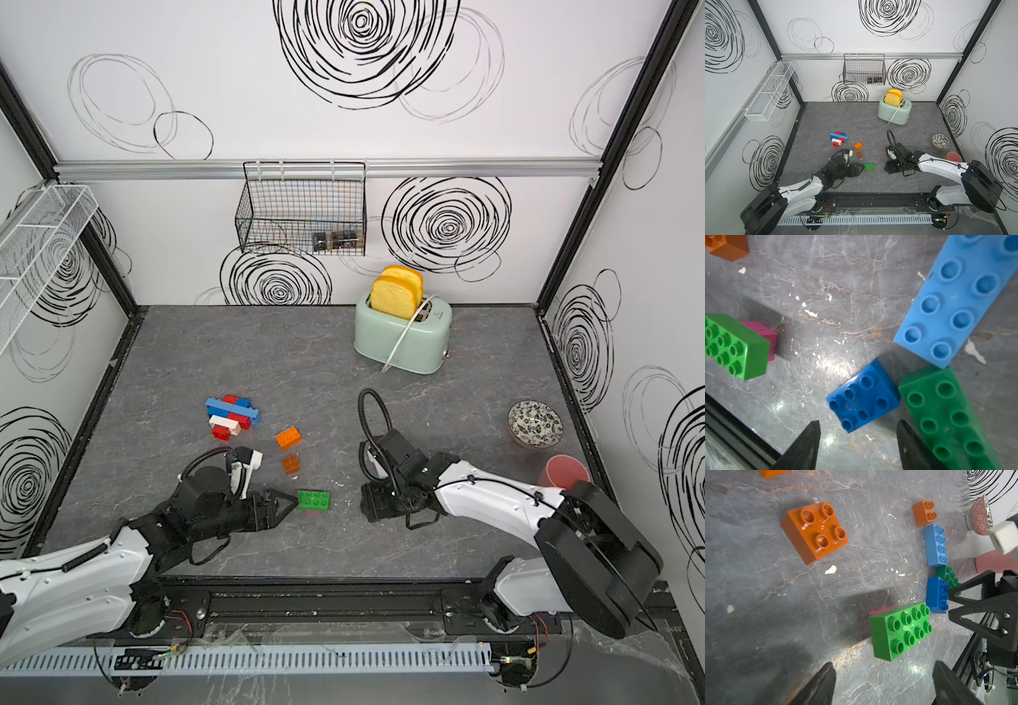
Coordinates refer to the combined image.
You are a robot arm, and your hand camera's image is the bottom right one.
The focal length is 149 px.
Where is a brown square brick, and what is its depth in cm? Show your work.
Pixel: (815, 532)
Endpoints: (791, 542), (836, 516)
Span in the image = sqrt((836 - 791)^2 + (542 - 516)^2) = 52 px
True span: about 3.6 cm
Depth = focal length * true span / span in the image = 149 * 3.6 / 52 = 10.3 cm
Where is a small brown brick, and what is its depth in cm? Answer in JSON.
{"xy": [924, 512], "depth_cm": 23.0}
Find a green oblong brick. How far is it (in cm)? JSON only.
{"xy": [899, 630], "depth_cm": 11.9}
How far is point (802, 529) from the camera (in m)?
0.095
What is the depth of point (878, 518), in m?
0.177
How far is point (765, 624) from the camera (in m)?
0.090
